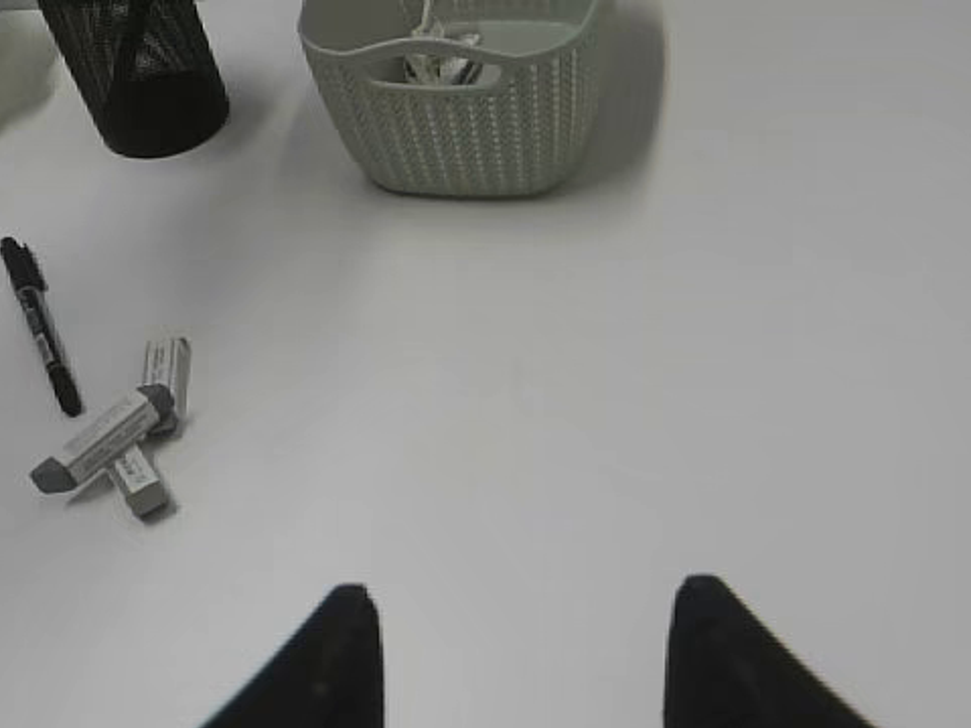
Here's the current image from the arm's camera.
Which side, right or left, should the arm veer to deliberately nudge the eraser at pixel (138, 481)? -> left
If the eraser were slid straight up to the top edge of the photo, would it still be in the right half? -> no
